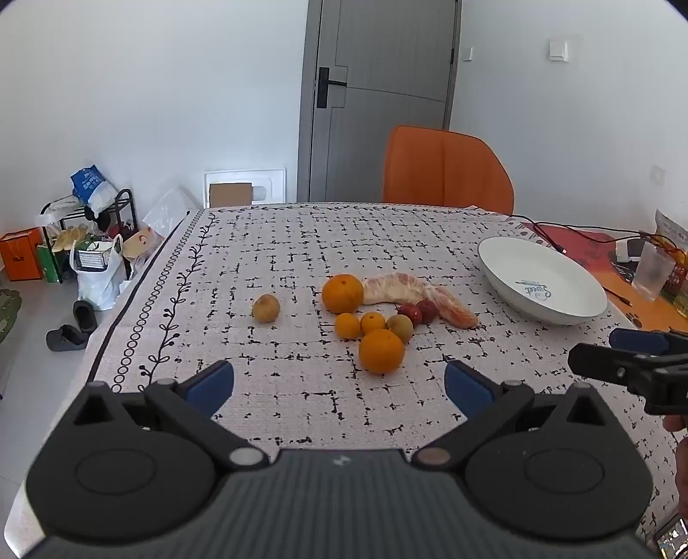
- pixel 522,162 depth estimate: 115.2 cm
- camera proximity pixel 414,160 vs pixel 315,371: Pixel 315,371
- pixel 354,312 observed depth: 33.1 cm
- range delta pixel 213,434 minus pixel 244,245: -37.5 cm
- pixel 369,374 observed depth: 25.9 cm
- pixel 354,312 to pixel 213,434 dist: 27.1 cm
